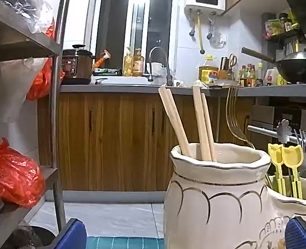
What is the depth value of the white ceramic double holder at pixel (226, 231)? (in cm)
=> 16.1 cm
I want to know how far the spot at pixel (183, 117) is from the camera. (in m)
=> 1.607 m
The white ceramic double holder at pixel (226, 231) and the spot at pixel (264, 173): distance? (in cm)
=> 5.4 cm
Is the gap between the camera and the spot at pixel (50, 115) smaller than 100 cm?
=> yes
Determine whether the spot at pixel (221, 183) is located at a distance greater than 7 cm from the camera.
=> yes
